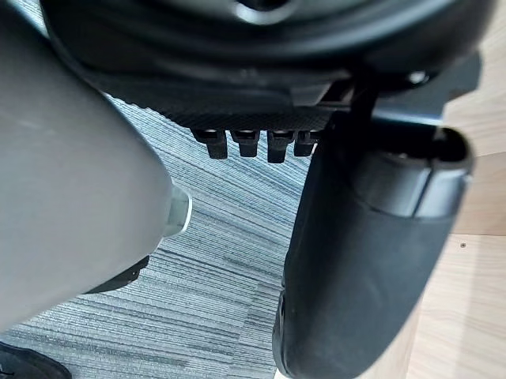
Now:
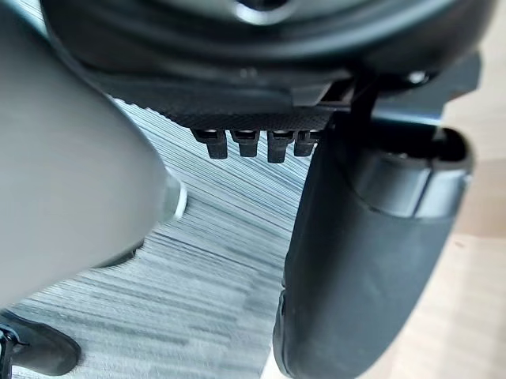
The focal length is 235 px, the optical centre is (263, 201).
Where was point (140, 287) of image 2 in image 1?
[134, 305]
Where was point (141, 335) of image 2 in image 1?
[137, 358]
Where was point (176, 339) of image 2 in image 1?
[175, 361]
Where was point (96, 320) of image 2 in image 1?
[87, 344]
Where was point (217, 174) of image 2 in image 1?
[212, 182]
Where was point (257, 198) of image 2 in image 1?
[255, 206]
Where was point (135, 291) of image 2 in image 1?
[129, 310]
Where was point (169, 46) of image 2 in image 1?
on the gripper
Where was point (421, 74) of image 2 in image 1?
on the gripper
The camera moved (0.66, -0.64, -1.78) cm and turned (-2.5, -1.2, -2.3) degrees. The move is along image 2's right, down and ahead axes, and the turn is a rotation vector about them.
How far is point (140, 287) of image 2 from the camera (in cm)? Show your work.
Same point in image 1: (134, 305)
Lens distortion: small
Without the rotation = (134, 305) rotated by (2.5, 1.2, 2.3) degrees = (139, 287)
Disparity in x = 139 - 140 = -1 px, too small to triangulate
Depth by eye ~ 46.4 cm
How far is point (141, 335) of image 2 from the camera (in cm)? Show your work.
Same point in image 1: (137, 358)
Lens distortion: small
Without the rotation = (137, 358) rotated by (2.5, 1.2, 2.3) degrees = (141, 337)
Disparity in y = 337 - 335 = 2 px, too small to triangulate
Depth by eye ~ 46.5 cm
